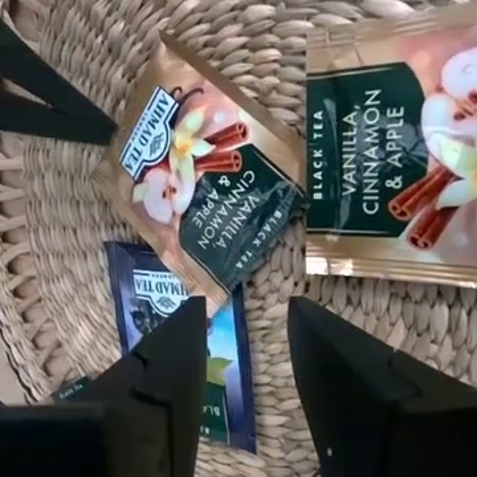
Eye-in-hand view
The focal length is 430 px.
**How far would the fingers have to move in a straight line to touch the vanilla-cinnamon sachet at (468, 113)? No need to be exact. Don't use digits.**
three inches

